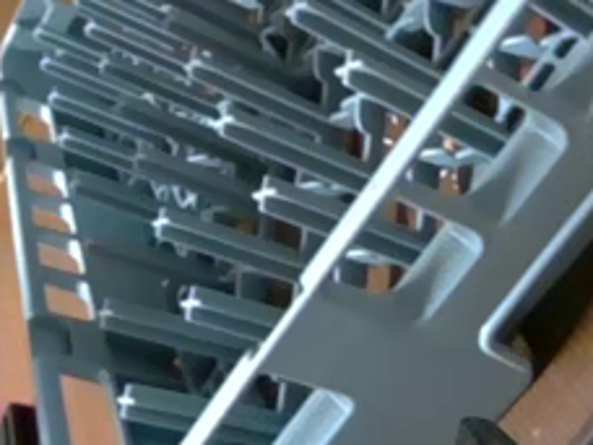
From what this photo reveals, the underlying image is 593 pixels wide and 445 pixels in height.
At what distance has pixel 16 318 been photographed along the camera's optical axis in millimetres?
724

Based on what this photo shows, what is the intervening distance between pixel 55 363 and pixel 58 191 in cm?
17.1

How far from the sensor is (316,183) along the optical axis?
394mm

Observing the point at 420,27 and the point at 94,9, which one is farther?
the point at 94,9

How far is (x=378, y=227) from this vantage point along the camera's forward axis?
248mm

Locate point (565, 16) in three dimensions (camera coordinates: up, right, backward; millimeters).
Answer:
(55, 71, -231)

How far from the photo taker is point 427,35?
38.6 cm

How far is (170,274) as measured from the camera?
0.475m

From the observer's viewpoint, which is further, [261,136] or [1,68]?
[1,68]

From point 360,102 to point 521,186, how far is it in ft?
0.454

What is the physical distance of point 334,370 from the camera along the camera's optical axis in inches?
10.65

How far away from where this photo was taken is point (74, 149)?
1.696 feet

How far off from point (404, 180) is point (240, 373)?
0.265 feet

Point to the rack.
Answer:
(435, 55)

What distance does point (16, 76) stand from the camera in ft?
2.088

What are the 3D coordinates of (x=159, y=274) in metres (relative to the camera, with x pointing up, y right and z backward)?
(-0.029, -0.079, -0.482)

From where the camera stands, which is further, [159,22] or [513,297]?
[159,22]

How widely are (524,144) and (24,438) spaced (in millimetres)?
503
